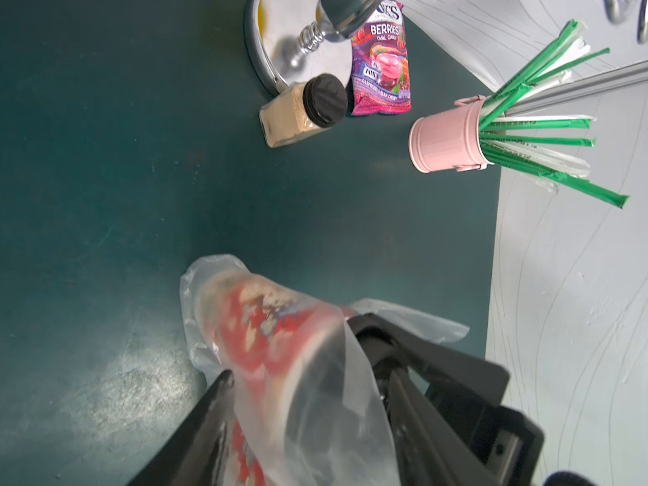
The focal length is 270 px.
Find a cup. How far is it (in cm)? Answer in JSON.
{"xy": [444, 146], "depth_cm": 42.2}
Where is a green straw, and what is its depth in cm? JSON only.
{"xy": [496, 155], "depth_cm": 38.9}
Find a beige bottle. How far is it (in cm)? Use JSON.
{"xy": [311, 105], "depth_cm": 23.9}
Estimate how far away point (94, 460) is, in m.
0.249
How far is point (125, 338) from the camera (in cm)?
25.7
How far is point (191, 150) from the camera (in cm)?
28.0
